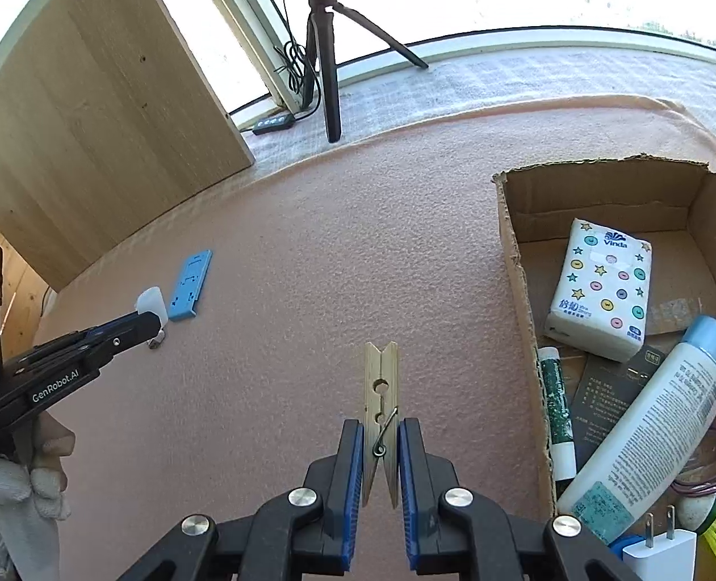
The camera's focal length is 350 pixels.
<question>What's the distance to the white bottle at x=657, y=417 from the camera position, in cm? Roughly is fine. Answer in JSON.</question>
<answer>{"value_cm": 11}</answer>
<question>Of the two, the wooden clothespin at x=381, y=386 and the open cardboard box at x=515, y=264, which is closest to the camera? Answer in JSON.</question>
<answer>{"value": "wooden clothespin"}</answer>
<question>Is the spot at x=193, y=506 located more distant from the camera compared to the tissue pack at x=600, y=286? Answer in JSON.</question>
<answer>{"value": true}</answer>
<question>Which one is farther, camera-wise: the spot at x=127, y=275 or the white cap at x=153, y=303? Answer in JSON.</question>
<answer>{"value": "spot at x=127, y=275"}</answer>
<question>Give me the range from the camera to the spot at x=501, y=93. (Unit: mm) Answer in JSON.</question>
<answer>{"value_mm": 333}</answer>
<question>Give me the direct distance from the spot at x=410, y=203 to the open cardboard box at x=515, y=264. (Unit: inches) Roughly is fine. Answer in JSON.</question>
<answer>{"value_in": 6}</answer>
